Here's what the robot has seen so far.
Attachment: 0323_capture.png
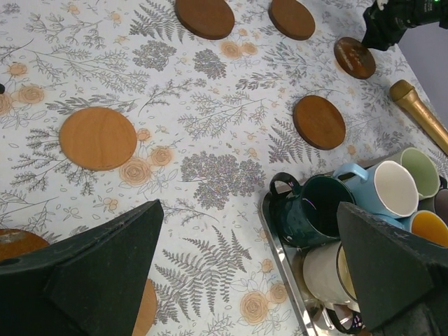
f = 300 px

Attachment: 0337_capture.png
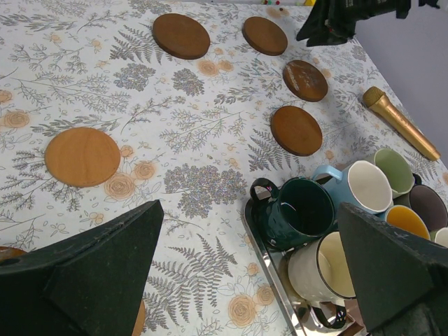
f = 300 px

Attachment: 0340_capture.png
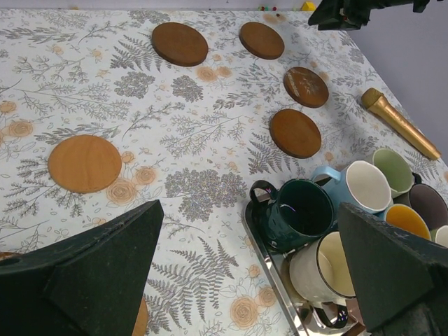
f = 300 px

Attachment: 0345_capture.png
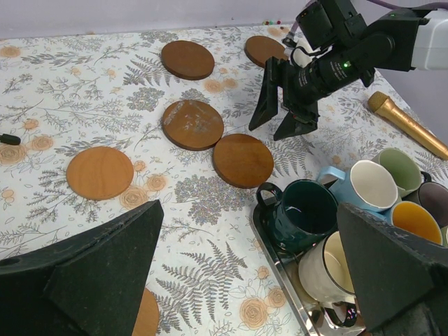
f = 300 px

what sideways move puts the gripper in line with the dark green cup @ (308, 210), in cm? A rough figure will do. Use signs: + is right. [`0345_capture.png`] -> +9
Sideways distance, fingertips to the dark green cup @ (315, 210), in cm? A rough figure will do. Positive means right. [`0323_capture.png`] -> +10
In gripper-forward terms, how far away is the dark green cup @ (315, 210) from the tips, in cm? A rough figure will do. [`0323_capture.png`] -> 17
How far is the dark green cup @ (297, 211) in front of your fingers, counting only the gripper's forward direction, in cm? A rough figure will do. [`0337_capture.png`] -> 18
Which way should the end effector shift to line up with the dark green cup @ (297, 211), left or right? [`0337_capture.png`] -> right
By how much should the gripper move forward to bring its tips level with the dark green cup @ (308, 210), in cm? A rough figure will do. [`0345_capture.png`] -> 18
